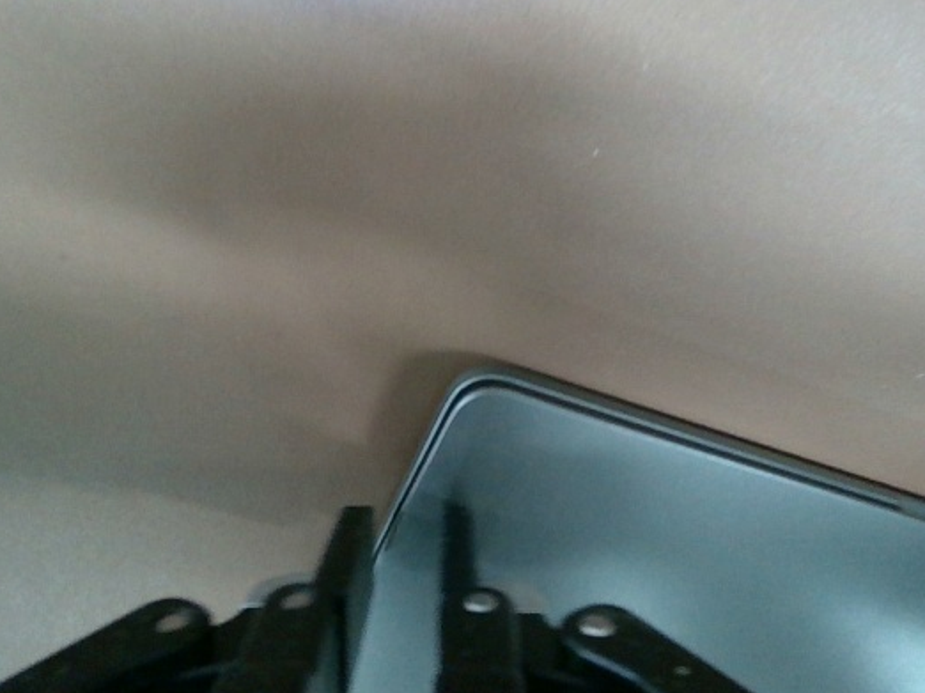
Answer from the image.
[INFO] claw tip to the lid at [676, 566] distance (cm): 7.4
